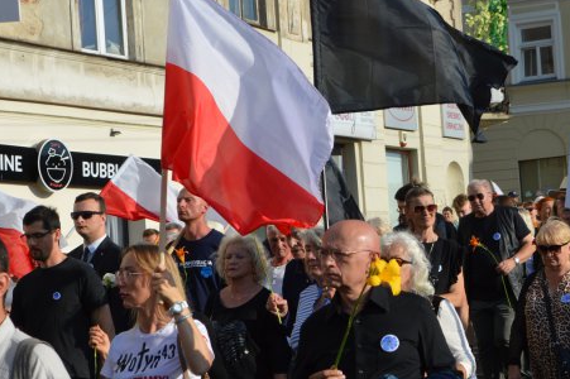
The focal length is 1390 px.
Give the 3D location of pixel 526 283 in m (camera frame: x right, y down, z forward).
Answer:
(1.49, 0.58, 8.52)

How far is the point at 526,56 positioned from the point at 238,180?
33.9 meters

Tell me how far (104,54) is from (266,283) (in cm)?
1146

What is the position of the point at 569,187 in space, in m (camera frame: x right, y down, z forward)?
(1.53, -0.01, 7.42)

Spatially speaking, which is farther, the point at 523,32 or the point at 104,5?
the point at 523,32

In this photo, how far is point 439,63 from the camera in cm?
950

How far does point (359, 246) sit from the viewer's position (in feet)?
18.0

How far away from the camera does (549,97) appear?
3956cm

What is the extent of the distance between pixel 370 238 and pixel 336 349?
463 mm

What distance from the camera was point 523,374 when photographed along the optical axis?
13.6 metres

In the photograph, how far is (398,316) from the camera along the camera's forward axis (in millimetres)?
5433

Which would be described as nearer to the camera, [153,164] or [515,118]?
[153,164]

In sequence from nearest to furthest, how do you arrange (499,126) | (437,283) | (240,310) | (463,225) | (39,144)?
(240,310) → (437,283) → (463,225) → (39,144) → (499,126)

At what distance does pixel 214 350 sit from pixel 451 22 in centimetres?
2176

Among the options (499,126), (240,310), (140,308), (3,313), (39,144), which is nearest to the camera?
(3,313)

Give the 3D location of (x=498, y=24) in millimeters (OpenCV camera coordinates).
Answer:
(4999, -3864, 32314)

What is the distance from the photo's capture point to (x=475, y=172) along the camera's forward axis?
4129 cm

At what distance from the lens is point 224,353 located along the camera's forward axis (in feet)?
24.1

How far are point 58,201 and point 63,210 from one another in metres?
0.20

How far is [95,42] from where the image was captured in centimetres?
1899

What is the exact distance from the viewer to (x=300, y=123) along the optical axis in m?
7.42

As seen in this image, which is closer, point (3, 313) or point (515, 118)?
point (3, 313)

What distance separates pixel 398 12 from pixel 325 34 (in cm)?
52
